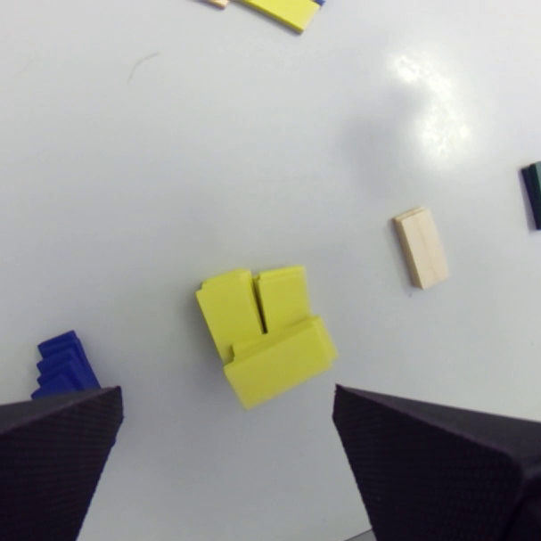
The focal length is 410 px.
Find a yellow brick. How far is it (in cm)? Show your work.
Location: (228, 304)
Endpoints: (220, 276), (244, 340)
Span in pixels = √((244 - 220)² + (340 - 276)²) = 68 px
Actual span ≈ 3.0 cm
Depth = focal length · actual span / span in pixels = 410 · 3.0 / 68 = 18.1 cm
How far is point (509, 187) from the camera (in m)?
0.198
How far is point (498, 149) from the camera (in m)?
0.194
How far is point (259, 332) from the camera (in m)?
0.178
